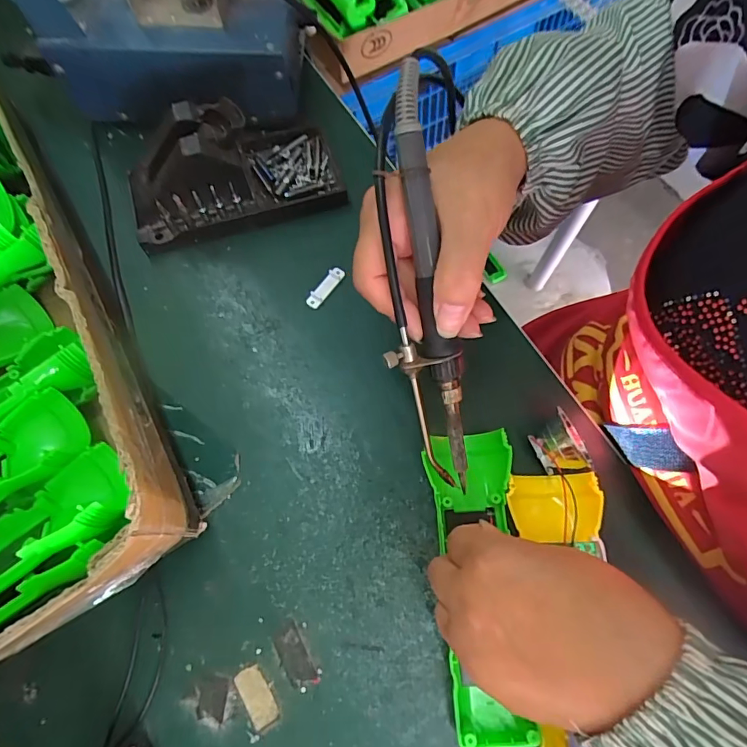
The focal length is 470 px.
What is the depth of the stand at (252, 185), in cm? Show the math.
Edges: (130, 194), (327, 145)
Actual size ≈ 14.9 cm
Apparent size = √((327 − 130)² + (194 − 145)²) = 203 px
Distance = focal length × actual size / apparent size = 470 × 14.9 / 203 = 34.5 cm
